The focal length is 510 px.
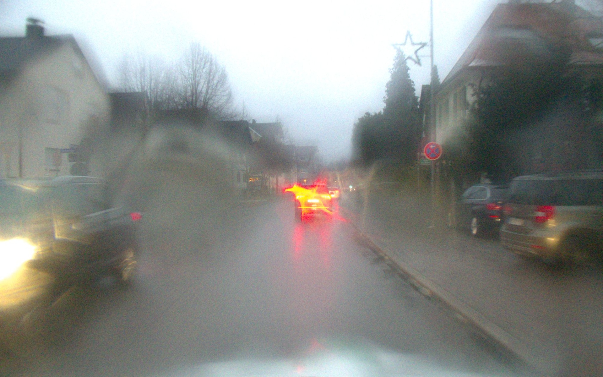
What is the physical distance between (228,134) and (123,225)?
105ft

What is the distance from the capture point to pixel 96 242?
652cm

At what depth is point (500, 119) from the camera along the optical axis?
18.1 meters

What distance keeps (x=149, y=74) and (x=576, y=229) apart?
24763 millimetres

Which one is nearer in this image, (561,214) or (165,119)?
(561,214)

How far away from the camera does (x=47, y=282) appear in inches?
212

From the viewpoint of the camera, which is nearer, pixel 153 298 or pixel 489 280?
pixel 153 298

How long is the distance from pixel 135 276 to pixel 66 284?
252cm

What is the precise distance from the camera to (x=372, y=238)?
14.7 metres

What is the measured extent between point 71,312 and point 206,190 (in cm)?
5355

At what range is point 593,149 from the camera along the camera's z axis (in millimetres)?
18511

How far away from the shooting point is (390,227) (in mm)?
17750

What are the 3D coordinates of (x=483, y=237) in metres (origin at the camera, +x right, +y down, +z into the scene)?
(4.79, 1.34, 13.70)

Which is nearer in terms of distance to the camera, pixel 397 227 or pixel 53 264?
pixel 53 264

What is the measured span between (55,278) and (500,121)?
16.2m

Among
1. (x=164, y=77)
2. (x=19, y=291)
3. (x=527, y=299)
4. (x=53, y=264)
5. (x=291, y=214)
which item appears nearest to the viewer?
(x=19, y=291)

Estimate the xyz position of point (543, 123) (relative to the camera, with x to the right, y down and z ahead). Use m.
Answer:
(8.04, -2.01, 17.21)

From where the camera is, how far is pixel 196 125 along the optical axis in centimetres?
2974

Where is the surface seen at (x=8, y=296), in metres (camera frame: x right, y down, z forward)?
(-2.92, 1.04, 4.97)

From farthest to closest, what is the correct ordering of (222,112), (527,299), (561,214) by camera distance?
1. (222,112)
2. (561,214)
3. (527,299)

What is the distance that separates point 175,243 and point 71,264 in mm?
8160

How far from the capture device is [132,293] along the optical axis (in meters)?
7.31

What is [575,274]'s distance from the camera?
805 centimetres
